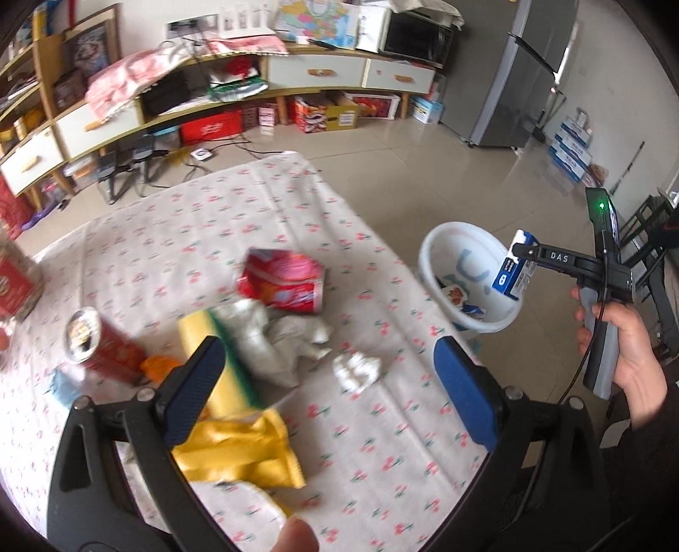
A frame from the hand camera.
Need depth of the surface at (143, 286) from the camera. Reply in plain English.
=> In this image, the depth of the surface at (143, 286) is roughly 24.9 centimeters.
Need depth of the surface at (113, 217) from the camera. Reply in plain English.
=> In this image, the depth of the surface at (113, 217) is roughly 29.6 centimeters.
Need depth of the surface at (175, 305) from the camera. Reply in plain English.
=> In this image, the depth of the surface at (175, 305) is roughly 24.4 centimeters.
